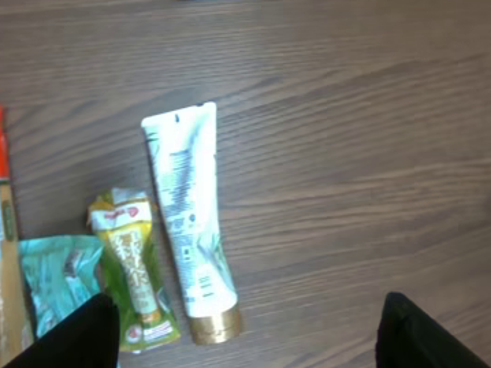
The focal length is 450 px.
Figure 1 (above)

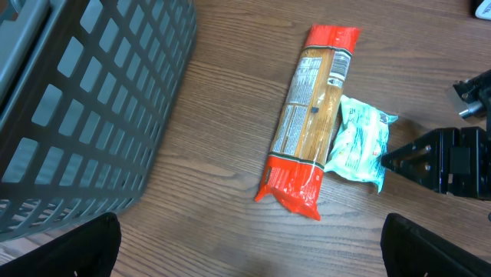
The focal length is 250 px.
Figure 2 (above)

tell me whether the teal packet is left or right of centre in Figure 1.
left
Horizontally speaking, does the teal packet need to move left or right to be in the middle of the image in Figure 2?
left
